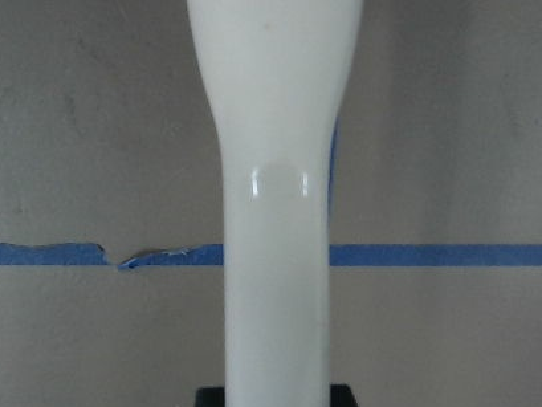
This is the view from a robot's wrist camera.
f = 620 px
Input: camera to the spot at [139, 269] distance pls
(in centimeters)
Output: 24.2 cm
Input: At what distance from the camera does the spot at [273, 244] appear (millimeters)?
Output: 137 mm
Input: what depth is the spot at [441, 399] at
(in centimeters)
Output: 28.0 cm
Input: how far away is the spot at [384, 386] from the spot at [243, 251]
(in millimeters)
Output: 161 mm
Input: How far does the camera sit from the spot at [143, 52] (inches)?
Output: 8.3 in
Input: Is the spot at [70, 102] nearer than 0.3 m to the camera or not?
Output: yes
